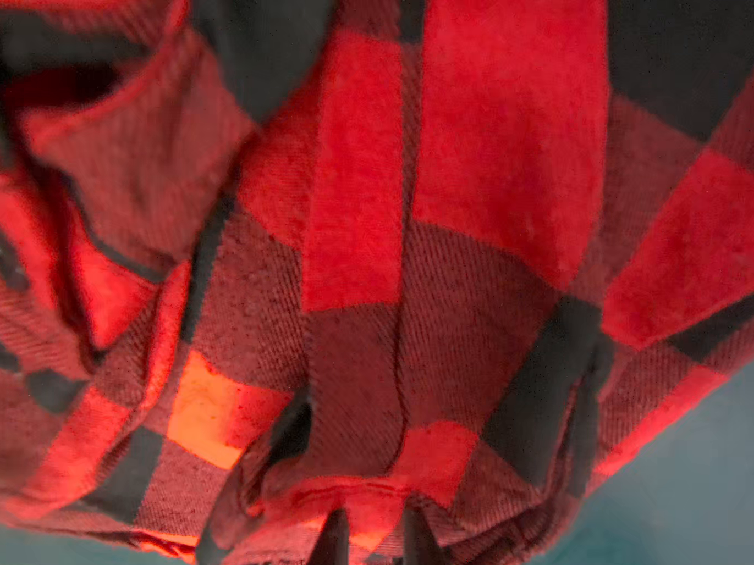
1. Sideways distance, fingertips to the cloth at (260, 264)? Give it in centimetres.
Probably 1.9 cm left.
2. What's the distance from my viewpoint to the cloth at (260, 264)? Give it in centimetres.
Roughly 7.3 cm.
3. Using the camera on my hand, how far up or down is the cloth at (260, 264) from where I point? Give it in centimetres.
About 6.4 cm up.
